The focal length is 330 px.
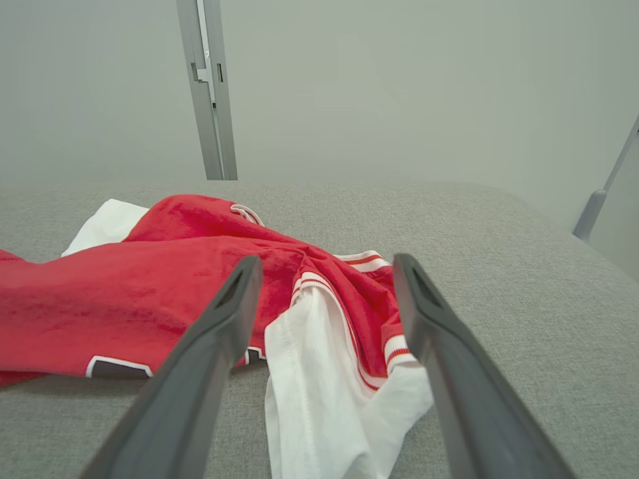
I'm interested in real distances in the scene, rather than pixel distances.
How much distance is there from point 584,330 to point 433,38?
630 mm

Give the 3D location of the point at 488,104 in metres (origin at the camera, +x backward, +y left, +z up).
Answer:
(-0.738, -0.382, 0.304)

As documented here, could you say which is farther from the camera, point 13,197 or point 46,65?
point 46,65

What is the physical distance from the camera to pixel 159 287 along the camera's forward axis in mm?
210

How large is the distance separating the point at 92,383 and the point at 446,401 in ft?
0.731

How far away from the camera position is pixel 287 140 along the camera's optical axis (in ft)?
2.488

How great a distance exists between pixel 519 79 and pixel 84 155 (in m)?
1.005

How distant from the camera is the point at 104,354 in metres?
0.185

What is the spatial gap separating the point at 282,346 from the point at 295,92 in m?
0.644

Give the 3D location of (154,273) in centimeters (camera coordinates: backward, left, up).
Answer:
(-21.5, 10.9, -2.3)

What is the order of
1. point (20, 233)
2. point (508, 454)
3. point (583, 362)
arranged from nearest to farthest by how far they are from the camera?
point (508, 454) < point (583, 362) < point (20, 233)

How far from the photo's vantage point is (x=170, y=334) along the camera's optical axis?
8.00 inches

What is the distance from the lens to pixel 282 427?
16.0 centimetres

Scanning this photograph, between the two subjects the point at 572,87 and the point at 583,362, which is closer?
the point at 583,362

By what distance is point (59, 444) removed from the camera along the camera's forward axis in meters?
0.175

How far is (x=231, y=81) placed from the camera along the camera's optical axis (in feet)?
2.265

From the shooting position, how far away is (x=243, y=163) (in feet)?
2.575

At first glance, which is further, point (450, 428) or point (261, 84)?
point (261, 84)

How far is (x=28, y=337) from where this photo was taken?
18.4 cm

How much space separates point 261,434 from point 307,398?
47 mm

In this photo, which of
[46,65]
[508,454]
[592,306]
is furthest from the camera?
[46,65]

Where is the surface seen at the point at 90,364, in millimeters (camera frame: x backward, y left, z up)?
(-180, 128, -70)

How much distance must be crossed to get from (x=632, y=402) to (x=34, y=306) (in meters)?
0.385
